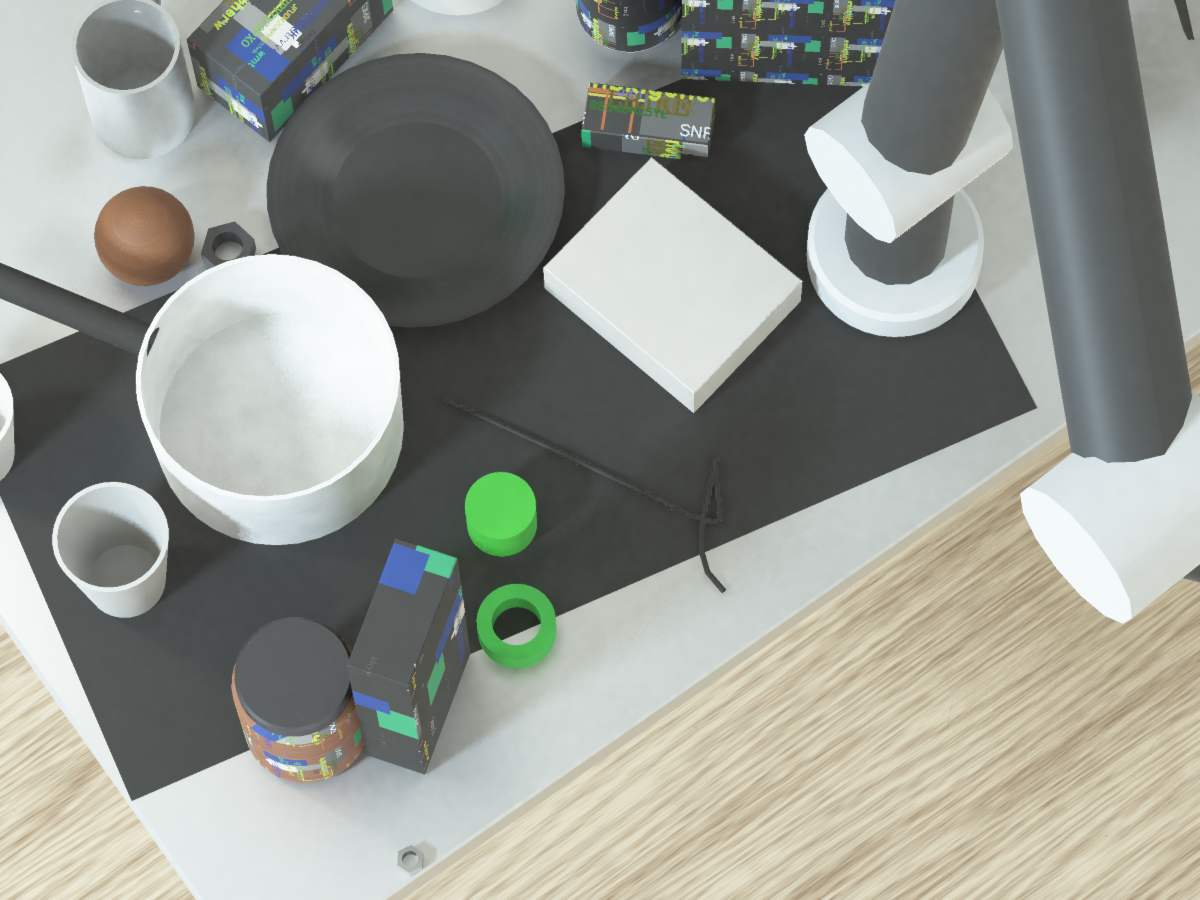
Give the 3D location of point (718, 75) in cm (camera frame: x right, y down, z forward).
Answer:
(8.1, -25.5, 300.5)

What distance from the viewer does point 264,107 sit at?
295.0 centimetres

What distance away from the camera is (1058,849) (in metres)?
3.577

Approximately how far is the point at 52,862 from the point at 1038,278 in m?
1.067

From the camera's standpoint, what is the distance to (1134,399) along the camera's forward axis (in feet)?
7.538

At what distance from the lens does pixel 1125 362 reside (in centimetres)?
229.4

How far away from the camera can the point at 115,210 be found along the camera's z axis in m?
2.918

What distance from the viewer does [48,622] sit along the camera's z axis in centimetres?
288.6

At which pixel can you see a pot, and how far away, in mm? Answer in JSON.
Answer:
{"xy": [256, 391], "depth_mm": 2934}

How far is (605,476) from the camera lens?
291.2 centimetres

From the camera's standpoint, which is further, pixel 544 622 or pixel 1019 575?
pixel 1019 575

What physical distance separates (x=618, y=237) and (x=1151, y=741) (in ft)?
2.919

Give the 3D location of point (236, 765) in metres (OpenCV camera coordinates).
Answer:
(-0.235, 0.204, 2.851)

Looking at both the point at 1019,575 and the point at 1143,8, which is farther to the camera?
the point at 1019,575

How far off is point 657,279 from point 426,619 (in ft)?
1.172

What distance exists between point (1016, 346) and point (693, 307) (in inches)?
8.64

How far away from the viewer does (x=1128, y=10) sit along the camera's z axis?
2.283m
